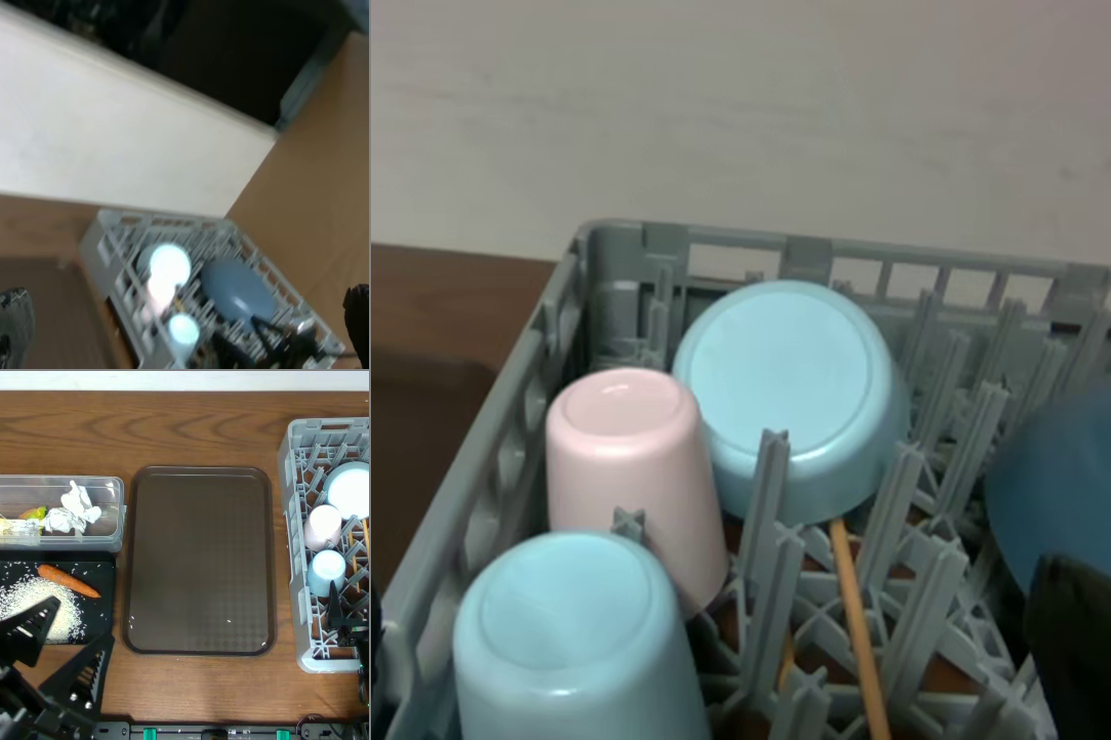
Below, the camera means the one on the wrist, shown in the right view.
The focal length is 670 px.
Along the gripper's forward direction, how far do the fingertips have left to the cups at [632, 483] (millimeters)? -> 119
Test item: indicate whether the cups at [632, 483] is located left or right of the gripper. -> left
